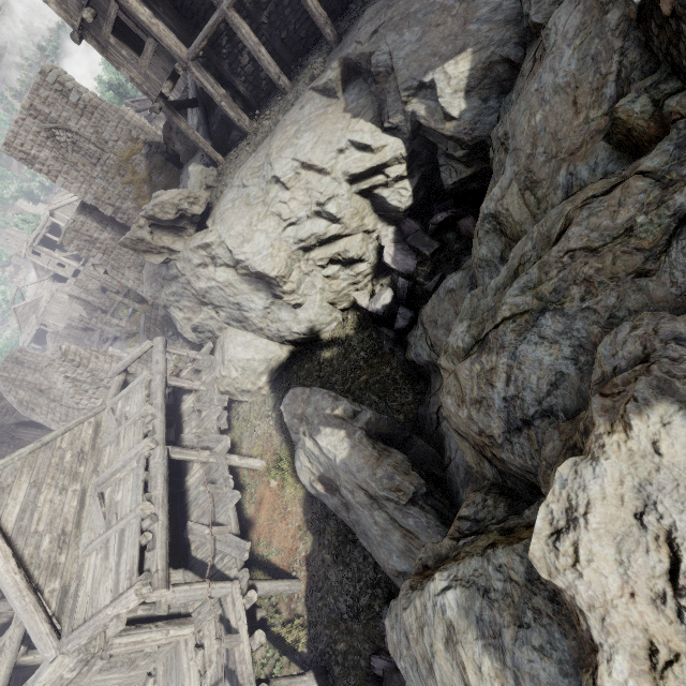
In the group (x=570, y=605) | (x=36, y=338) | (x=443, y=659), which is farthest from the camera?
(x=36, y=338)

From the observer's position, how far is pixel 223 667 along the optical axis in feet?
27.1

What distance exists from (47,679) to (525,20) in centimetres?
1958

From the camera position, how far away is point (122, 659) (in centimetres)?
1001

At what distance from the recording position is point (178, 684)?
966cm

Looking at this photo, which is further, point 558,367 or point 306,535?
point 306,535

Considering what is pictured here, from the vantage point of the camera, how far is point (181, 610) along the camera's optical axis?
34.3ft

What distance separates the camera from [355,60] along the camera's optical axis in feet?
36.5

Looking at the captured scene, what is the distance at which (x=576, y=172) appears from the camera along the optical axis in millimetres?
4926

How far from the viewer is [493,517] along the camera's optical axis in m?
3.91

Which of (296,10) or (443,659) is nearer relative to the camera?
(443,659)

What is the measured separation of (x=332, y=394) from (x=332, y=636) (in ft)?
22.9

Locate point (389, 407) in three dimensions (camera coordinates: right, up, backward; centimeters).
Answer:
(154, -214, -1130)

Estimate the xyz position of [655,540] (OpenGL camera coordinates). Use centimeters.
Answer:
(169, -107, -186)

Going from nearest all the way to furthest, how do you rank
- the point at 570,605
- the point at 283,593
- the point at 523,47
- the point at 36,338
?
the point at 570,605 < the point at 523,47 < the point at 283,593 < the point at 36,338

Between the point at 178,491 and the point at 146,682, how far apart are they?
539 cm

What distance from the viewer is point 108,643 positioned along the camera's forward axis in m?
8.78

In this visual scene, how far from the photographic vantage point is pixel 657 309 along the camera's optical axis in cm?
297

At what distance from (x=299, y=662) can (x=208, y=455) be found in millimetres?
7069

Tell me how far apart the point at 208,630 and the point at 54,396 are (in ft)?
86.5

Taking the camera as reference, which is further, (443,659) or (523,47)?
(523,47)

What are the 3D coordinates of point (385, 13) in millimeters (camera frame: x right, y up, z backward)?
(1259, 9805, -10203)

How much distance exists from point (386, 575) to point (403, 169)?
480 inches
